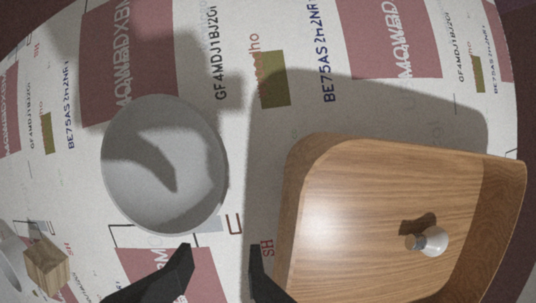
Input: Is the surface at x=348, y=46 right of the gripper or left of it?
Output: right
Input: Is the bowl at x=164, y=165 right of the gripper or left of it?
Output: left
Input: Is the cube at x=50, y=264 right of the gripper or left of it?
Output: left
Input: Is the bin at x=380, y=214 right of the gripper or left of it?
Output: right
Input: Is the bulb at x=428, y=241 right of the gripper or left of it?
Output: right
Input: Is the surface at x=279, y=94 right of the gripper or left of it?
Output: right
